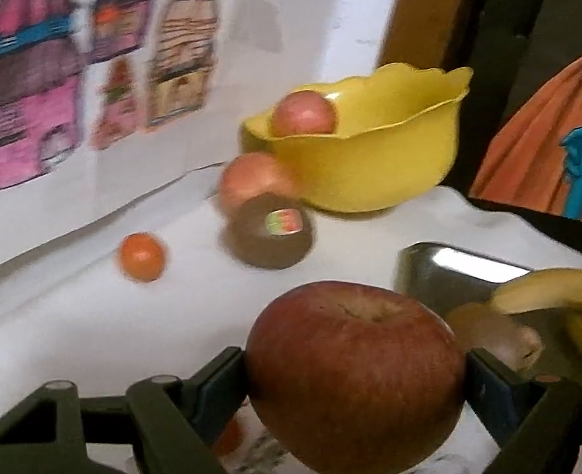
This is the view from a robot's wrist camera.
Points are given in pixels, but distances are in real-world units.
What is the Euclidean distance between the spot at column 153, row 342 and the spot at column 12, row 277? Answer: 9.5cm
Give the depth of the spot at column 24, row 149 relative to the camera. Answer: 22.9cm
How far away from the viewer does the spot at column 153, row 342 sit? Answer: 26.8cm
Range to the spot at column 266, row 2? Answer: 40.8cm
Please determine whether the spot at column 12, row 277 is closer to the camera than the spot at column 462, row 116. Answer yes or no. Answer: Yes
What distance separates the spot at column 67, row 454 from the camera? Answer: 7.2cm
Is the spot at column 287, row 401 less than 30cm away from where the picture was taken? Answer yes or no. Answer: Yes
